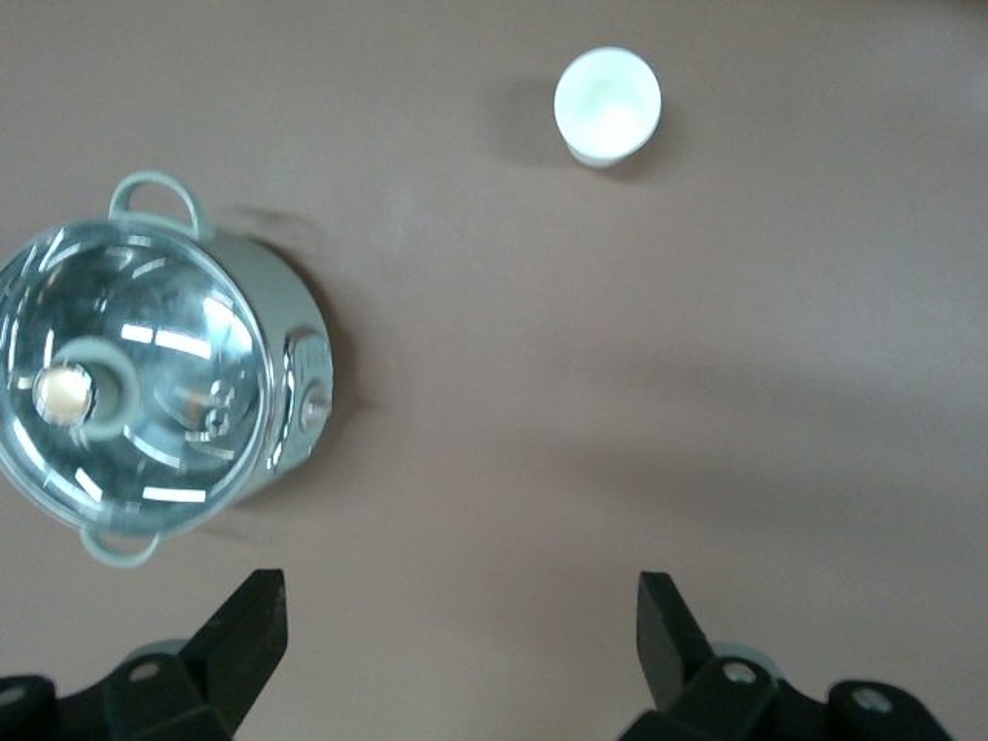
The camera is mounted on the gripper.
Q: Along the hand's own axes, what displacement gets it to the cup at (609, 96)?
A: 9.5 centimeters to the right / 25.4 centimeters up / 32.3 centimeters forward
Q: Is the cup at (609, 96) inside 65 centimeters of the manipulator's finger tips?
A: Yes
